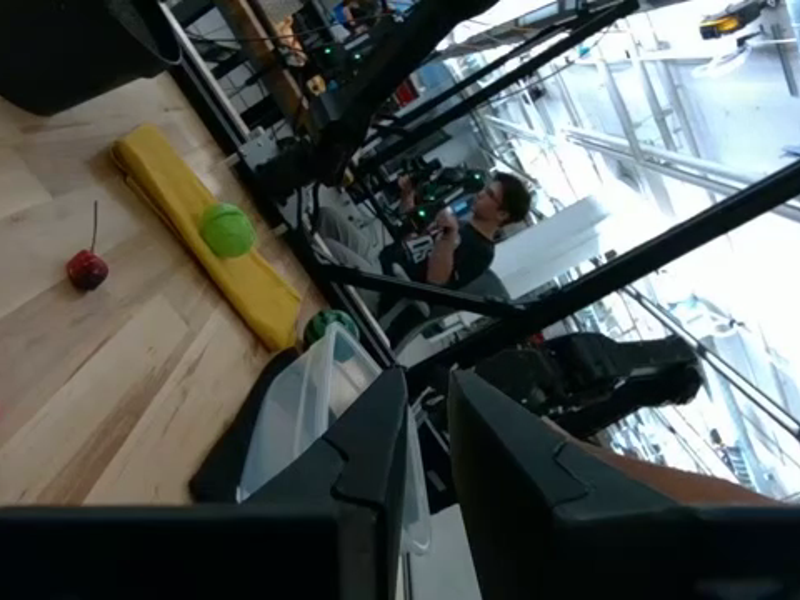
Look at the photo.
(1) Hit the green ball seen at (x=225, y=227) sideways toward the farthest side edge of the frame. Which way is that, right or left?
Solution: Right
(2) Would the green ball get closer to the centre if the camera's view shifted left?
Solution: Yes
